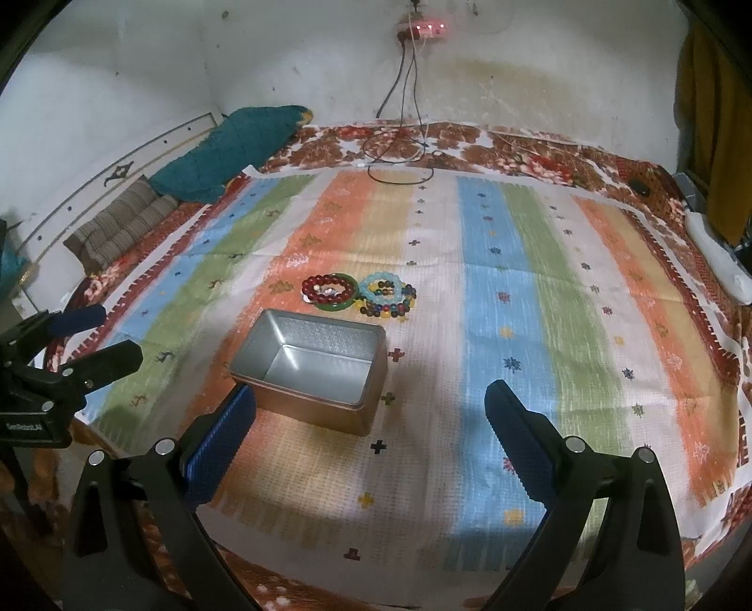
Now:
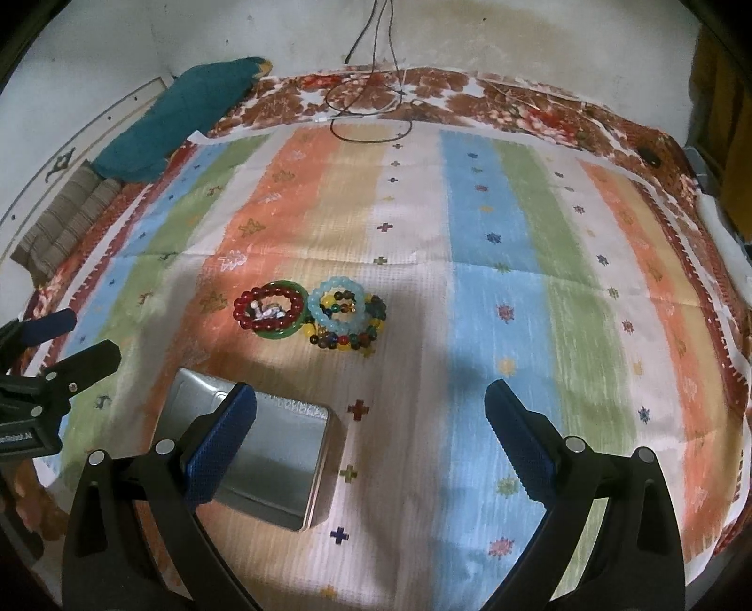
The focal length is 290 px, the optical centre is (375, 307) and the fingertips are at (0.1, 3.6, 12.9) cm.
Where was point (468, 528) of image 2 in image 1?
[485, 444]
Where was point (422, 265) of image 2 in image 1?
[442, 265]
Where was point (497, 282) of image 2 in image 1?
[498, 278]
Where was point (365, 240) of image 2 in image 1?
[400, 251]
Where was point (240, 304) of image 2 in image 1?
[308, 284]
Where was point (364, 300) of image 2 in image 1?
[400, 286]
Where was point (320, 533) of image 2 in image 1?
[362, 446]
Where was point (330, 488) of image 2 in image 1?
[373, 406]
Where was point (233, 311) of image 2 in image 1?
[302, 288]
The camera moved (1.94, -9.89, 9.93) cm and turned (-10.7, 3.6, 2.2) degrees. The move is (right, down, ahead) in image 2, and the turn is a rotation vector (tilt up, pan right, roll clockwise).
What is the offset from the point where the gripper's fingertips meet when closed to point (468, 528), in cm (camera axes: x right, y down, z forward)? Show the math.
In image 1: (485, 444)
Lens distortion: too large to triangulate
Estimated depth: about 17.6 cm
Right of the camera: about 7.6 cm
Down from the camera: about 18.0 cm
From the fingertips = (right, down, depth) - fingertips = (7.6, 18.0, 17.6) - (0.1, 3.6, 12.9) = (7.5, 14.4, 4.7) cm
Between the fingers? no
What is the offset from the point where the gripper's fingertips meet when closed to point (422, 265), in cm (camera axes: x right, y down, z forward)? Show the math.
In image 1: (442, 265)
Lens distortion: small
With the camera's turn undone = (442, 265) rotated by (10.7, -3.6, -2.2) degrees = (423, 206)
Shift in y = 206 - 265 = -59 px
Pixels from centre = 206 - 307 = -101 px
Depth = (focal length * move down - pixels from centre * move ahead) / shift = (290 * (-9.89) - (-101) * 9.93) / (-59) = (-2868.1 - (-1002.93)) / (-59) = -1865.17 / (-59) = 31.6 cm
Right of the camera: about 5.3 cm
Down from the camera: about -4.7 cm
From the fingertips = (right, down, depth) - fingertips = (5.3, -4.7, 31.6) - (0.1, 3.6, 12.9) = (5.2, -8.3, 18.7) cm
Between the fingers? no
